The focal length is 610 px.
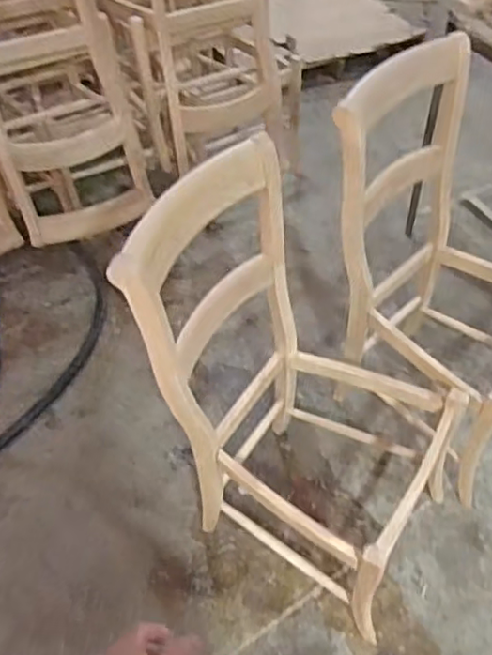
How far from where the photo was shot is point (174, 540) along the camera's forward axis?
154.0 cm

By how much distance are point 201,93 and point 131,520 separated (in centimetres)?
147.6

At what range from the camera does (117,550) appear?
1.545m

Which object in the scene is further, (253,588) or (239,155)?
(253,588)

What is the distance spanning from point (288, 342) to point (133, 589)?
28.43 inches

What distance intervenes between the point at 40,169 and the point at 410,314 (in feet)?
4.342

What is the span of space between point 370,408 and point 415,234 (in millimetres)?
844

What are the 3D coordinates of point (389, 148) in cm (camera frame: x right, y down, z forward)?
(56.7, -68.6, 244.1)

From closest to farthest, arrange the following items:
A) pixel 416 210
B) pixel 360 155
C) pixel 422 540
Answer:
pixel 360 155 < pixel 422 540 < pixel 416 210

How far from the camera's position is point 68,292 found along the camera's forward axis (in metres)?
2.207

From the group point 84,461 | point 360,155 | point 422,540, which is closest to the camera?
point 360,155

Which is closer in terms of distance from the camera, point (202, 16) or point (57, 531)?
point (57, 531)

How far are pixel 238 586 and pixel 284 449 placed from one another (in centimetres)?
42.9

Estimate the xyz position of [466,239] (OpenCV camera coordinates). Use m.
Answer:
(0.869, -0.335, 2.390)

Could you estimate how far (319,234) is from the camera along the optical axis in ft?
7.925

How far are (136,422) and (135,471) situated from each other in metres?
0.158

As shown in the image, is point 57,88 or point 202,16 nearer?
point 202,16

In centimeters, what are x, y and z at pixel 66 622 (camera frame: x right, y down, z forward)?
(-43.1, 71.5, 142.6)

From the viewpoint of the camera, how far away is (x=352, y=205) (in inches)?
52.40

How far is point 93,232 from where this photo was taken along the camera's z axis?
2.285m

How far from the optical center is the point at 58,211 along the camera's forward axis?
7.428ft

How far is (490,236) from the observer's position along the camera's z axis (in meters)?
2.306

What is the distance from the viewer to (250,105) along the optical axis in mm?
2240
